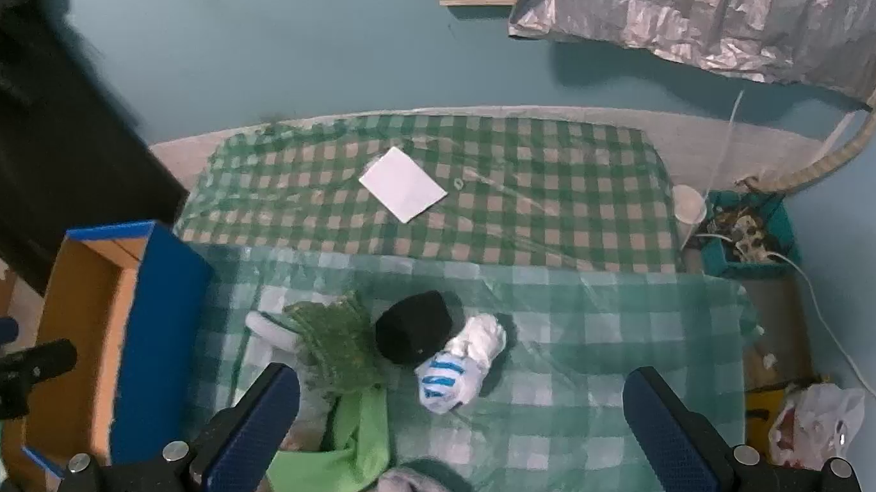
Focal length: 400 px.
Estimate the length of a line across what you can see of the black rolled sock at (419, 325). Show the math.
Actual span ≈ 7.4 cm
Edges: (380, 353), (448, 305)
Apparent span = sqrt((448 - 380)^2 + (353 - 305)^2) = 83 px
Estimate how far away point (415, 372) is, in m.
0.352
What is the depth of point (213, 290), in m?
0.403
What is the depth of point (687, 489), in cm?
6.7
